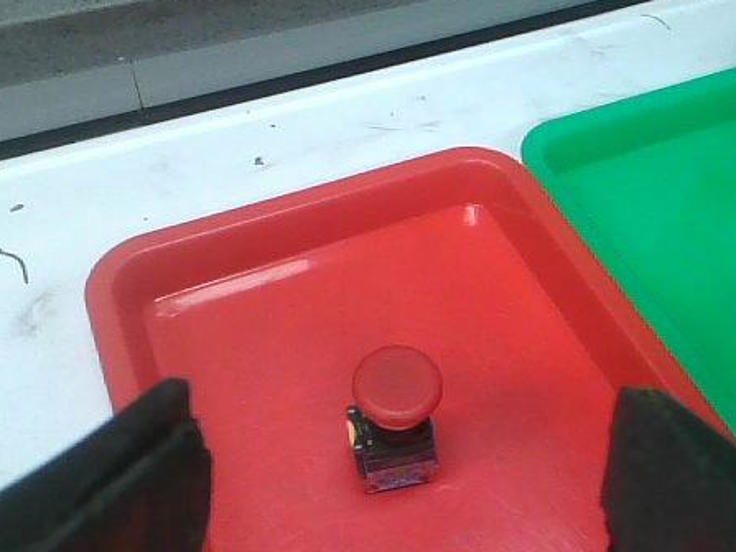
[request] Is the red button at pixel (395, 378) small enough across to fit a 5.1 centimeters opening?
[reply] yes
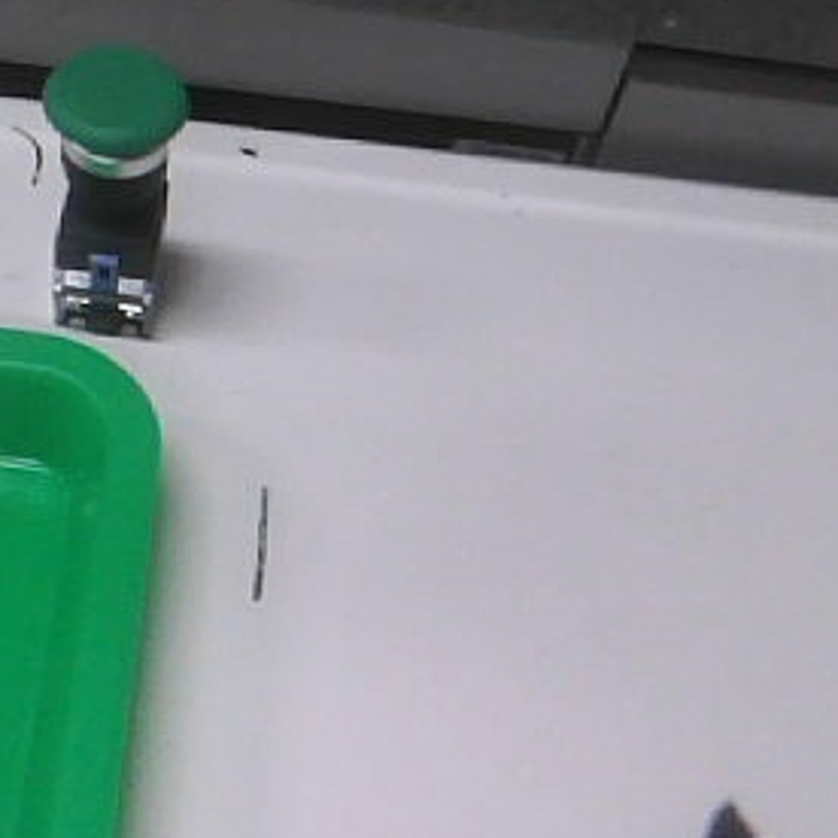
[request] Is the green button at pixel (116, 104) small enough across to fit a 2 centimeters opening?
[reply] no
